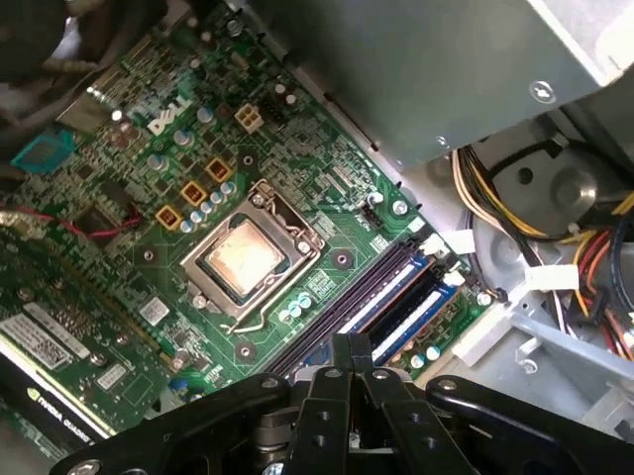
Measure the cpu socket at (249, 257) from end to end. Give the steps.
Physical span ≈ 6.7 cm
Opposite edges: (209, 298), (296, 211)
Span in the image = √((296 − 209)² + (298 − 211)²) = 123 px
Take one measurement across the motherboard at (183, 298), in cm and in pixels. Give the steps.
Physical span ≈ 17.5 cm
Opposite edges: (78, 399), (350, 139)
Span in the image = √((350 − 78)² + (399 − 139)²) = 376 px
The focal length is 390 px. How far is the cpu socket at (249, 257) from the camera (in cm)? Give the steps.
Distance = focal length × physical span ÷ span in the image = 390 × 6.7 ÷ 123 = 21.2 cm
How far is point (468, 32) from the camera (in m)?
0.095
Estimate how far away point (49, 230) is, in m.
0.210
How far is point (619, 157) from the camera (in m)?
0.225
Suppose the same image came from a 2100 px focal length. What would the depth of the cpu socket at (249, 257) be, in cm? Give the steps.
Distance = focal length × physical span ÷ span in the image = 2100 × 6.7 ÷ 123 = 114.4 cm
